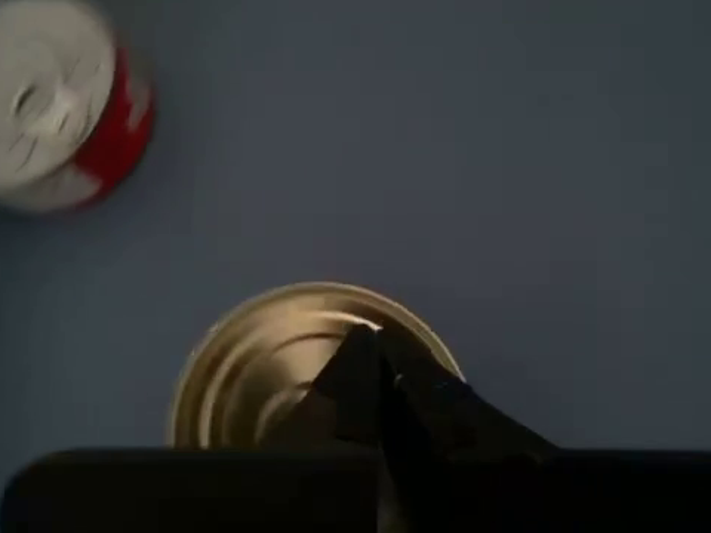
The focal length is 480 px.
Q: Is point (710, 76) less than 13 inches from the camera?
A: Yes
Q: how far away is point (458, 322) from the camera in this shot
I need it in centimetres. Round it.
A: In camera coordinates, point (458, 322) has a depth of 17 centimetres.
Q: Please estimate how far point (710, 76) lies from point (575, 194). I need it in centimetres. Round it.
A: The vector from point (710, 76) to point (575, 194) has a length of 7 centimetres.
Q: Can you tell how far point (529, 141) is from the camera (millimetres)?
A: Point (529, 141) lies at roughly 185 millimetres from the camera.
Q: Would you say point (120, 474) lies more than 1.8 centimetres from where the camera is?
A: Yes
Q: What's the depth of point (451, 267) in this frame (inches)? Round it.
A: Along the camera's viewing axis, point (451, 267) is 7 inches out.
